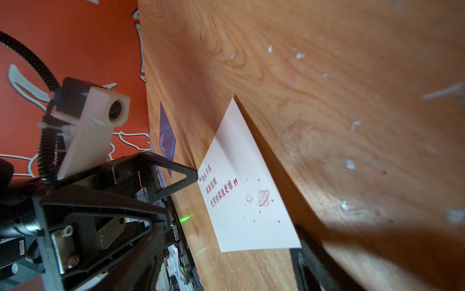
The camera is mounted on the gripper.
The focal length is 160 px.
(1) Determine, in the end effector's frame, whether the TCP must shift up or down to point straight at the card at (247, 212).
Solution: Down
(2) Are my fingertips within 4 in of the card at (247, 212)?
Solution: Yes
